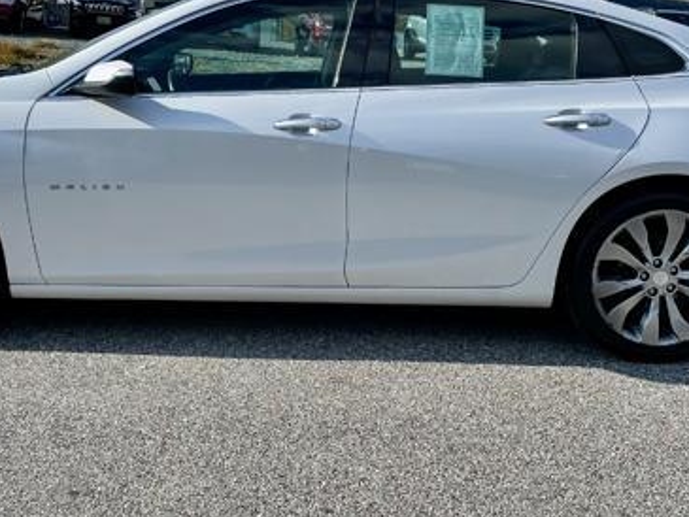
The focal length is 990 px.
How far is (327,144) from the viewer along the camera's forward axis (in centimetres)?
415

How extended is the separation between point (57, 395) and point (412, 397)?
140cm

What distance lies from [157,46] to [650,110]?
213cm

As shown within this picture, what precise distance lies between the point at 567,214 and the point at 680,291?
614 millimetres

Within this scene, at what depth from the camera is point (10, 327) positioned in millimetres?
4625

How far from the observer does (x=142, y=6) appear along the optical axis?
28448mm

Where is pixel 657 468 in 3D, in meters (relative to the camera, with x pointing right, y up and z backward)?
(1.06, -0.71, -3.42)

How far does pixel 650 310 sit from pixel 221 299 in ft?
6.12

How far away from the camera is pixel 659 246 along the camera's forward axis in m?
4.35

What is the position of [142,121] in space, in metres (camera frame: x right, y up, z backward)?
(-0.85, 0.58, -4.16)

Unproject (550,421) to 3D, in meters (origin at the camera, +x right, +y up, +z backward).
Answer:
(0.77, -0.61, -3.77)

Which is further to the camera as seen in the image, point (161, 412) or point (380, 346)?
point (380, 346)

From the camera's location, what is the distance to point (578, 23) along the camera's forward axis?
4.39 metres

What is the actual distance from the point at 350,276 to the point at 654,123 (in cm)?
144

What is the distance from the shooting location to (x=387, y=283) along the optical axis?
4328 millimetres

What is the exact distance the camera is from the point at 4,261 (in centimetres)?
429

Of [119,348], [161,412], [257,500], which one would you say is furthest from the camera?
[119,348]

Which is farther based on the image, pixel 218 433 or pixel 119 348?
pixel 119 348

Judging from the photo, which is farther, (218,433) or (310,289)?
(310,289)

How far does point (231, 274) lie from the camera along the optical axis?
429 centimetres

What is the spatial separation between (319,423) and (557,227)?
1.37m

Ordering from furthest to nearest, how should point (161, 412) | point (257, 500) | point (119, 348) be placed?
1. point (119, 348)
2. point (161, 412)
3. point (257, 500)

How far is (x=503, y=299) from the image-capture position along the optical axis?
4396 millimetres
